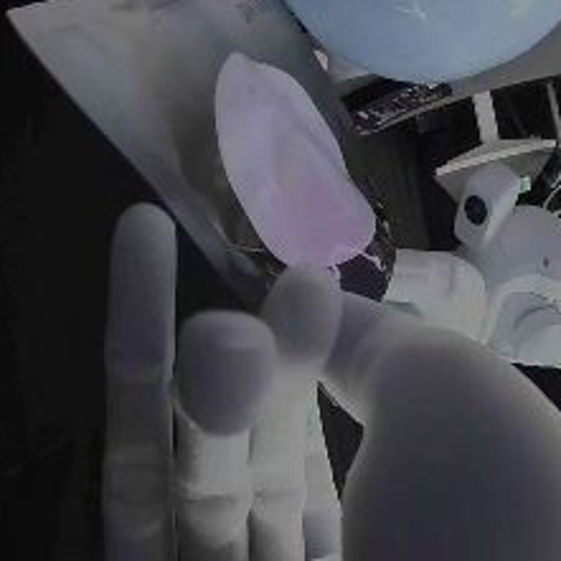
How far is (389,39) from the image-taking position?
138 millimetres

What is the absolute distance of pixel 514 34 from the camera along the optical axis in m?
0.122

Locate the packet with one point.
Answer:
(140,31)

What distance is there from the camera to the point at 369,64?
0.159 meters

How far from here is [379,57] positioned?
15.0 cm

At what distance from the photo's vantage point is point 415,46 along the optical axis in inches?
5.43

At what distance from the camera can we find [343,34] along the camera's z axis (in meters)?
0.146
